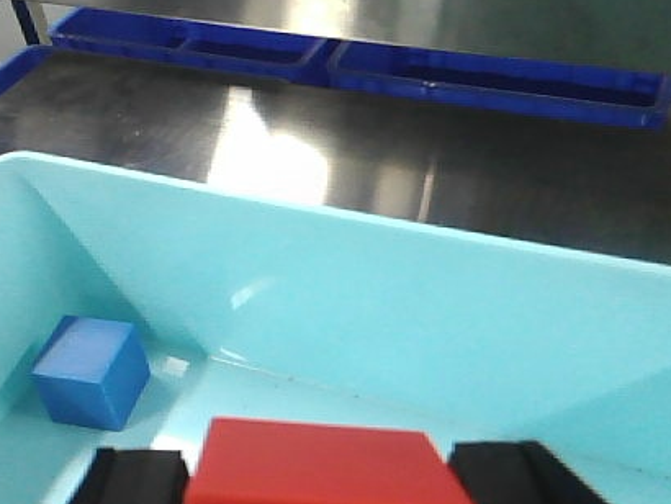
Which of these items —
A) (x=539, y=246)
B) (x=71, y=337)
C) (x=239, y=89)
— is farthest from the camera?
(x=239, y=89)

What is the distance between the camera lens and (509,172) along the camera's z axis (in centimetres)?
48.7

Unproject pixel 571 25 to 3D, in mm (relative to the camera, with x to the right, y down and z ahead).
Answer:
(133, -128, 466)

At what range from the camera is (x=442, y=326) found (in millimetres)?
319

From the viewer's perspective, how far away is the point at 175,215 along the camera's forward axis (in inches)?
13.21

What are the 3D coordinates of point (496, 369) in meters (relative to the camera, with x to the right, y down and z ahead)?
(0.064, 0.047, 0.323)

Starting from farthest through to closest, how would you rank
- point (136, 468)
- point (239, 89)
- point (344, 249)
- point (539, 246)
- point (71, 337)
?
point (239, 89)
point (71, 337)
point (344, 249)
point (539, 246)
point (136, 468)

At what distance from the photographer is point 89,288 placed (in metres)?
0.387

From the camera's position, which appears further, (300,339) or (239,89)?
(239,89)

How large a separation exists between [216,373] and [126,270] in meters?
0.064

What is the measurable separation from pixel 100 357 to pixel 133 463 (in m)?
0.255

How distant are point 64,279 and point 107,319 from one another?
39mm

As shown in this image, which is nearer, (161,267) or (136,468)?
(136,468)

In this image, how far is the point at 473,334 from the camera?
12.44 inches

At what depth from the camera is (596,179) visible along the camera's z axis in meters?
0.477

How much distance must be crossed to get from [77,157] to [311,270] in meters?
0.262

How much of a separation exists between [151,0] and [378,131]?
18.4 centimetres

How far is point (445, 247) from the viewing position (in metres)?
0.295

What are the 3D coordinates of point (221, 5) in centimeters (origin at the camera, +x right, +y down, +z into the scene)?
(-7.6, -16.3, 54.0)

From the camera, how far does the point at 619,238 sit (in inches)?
17.28

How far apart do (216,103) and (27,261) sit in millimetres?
233

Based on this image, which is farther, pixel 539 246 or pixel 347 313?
pixel 347 313

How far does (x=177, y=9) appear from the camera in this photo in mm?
548
